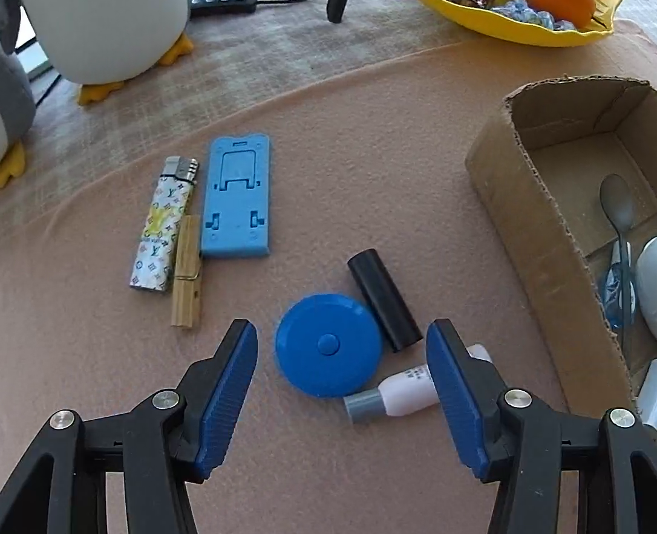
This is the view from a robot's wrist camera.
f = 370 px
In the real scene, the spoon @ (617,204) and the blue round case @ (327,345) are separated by 20 cm, point to point.
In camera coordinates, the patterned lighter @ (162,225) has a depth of 19 cm.
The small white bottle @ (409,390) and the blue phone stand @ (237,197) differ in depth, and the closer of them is the small white bottle.
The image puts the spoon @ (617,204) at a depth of 19 cm.
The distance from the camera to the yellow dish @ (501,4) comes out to 26 cm.
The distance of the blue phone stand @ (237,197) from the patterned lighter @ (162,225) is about 4 cm.
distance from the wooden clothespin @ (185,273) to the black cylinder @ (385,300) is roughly 10 cm
